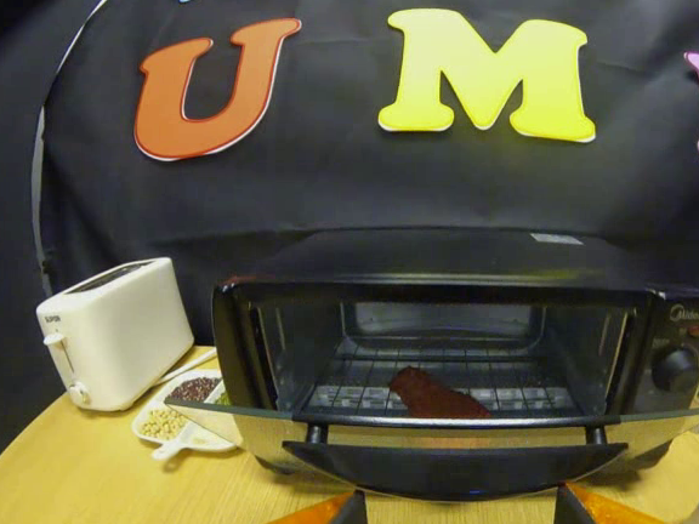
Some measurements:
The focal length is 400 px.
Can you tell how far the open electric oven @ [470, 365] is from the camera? 14 inches
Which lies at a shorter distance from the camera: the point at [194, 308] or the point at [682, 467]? the point at [682, 467]
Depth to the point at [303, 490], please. 11 inches
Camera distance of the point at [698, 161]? 18 inches
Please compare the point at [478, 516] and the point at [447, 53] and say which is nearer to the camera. the point at [478, 516]
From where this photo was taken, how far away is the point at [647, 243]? 20 inches
